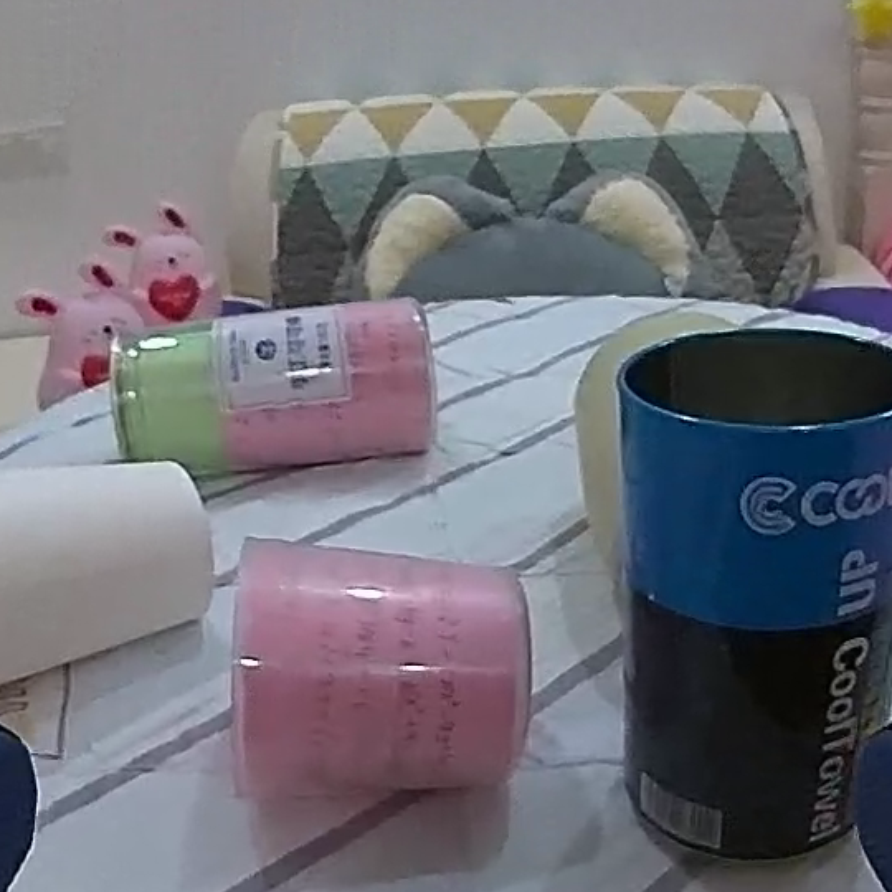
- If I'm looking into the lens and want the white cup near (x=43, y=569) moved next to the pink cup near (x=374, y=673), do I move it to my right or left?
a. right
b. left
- b.
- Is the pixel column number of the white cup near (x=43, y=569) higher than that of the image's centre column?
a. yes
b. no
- b.
